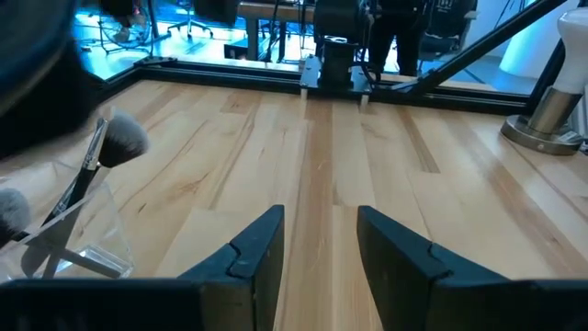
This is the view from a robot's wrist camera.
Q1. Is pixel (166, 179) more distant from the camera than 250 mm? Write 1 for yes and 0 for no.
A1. 1

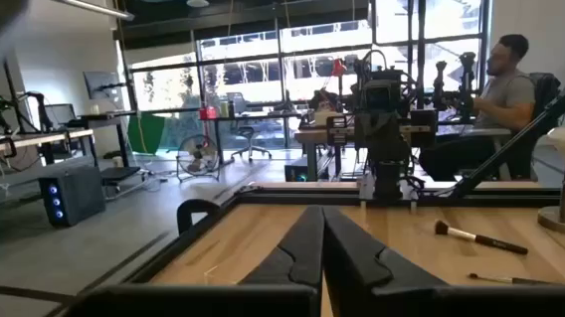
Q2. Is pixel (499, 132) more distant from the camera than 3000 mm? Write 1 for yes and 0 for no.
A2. 0

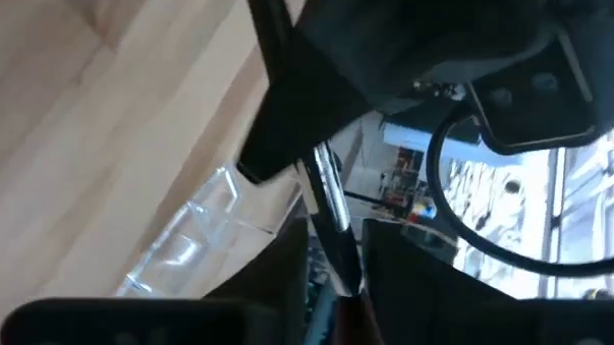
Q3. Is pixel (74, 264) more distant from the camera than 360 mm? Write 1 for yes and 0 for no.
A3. 0

